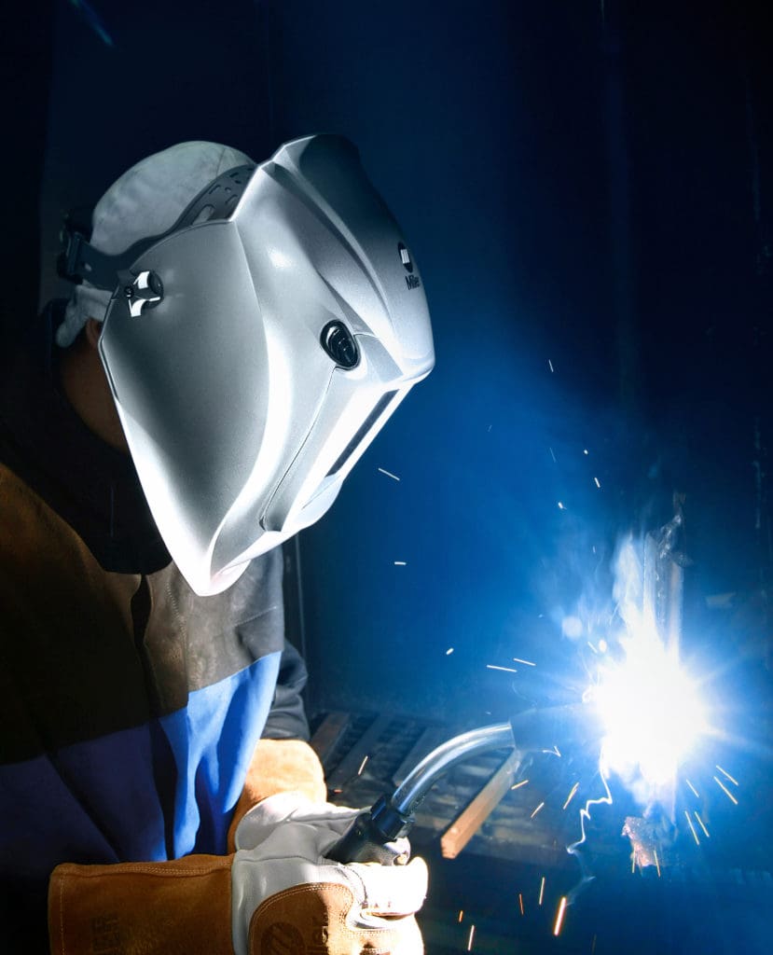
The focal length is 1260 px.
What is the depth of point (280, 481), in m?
0.919
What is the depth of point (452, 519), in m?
1.331
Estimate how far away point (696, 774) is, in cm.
105.7
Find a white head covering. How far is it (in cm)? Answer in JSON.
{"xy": [144, 212], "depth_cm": 90.7}
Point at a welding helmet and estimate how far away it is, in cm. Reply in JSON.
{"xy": [258, 350], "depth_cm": 87.6}
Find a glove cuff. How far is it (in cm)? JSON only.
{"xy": [280, 777], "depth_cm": 115.3}
